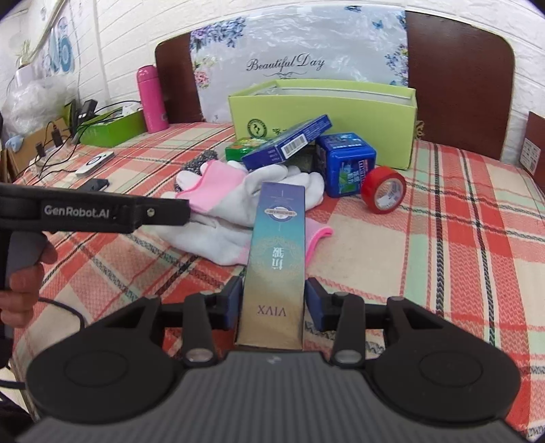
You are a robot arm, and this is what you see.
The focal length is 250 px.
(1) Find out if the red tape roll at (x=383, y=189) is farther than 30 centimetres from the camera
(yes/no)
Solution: No
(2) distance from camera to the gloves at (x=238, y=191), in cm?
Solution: 21.4
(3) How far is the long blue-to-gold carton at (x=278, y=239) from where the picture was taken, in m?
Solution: 0.149
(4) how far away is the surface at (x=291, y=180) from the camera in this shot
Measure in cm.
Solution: 23.4
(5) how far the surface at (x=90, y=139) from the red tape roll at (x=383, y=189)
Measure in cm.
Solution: 81.9
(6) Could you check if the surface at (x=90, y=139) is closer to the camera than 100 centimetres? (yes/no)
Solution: Yes
